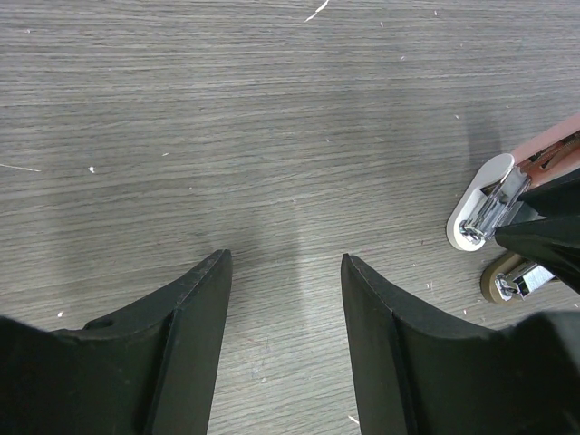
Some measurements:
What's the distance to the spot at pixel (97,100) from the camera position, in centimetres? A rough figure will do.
18
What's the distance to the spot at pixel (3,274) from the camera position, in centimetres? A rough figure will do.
17
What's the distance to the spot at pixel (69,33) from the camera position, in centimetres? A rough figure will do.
18
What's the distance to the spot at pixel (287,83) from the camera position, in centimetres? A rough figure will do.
21
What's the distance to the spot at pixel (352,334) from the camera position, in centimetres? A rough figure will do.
12
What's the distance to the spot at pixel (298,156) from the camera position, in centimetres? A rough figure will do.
21
